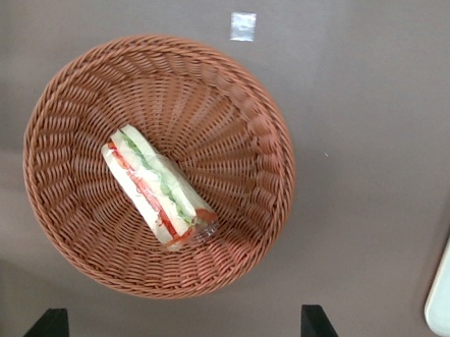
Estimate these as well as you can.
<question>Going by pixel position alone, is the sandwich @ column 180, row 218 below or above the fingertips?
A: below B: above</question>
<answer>B</answer>
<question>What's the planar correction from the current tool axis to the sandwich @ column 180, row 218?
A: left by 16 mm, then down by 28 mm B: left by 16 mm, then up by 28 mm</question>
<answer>A</answer>
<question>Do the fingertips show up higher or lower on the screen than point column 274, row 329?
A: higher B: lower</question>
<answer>A</answer>
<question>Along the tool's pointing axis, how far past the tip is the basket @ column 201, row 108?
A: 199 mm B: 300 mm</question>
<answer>B</answer>
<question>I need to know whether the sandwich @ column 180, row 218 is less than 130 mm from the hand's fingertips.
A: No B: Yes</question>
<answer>A</answer>
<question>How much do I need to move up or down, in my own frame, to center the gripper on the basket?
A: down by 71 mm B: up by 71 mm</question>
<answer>B</answer>
